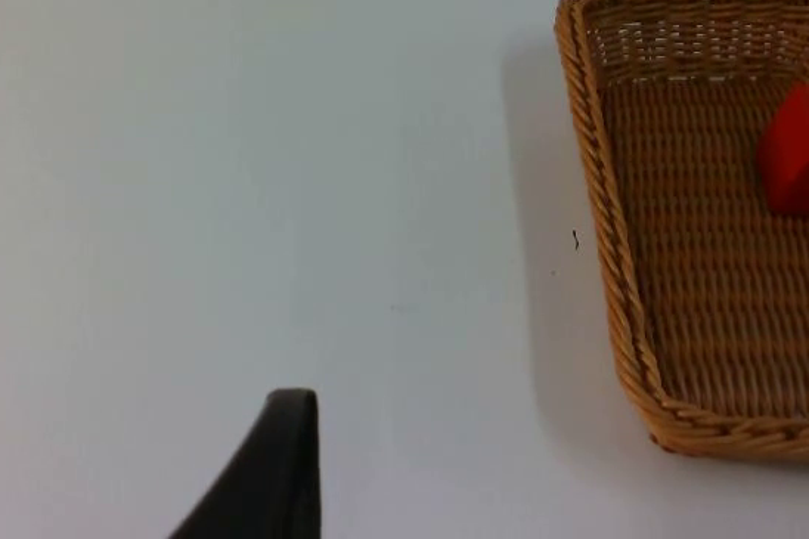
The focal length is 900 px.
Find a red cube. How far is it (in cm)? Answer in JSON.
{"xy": [784, 146], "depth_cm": 47.5}
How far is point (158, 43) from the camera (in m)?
0.612
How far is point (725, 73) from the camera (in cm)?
55.4
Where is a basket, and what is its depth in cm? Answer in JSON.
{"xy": [679, 67], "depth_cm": 55.2}
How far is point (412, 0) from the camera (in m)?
0.635
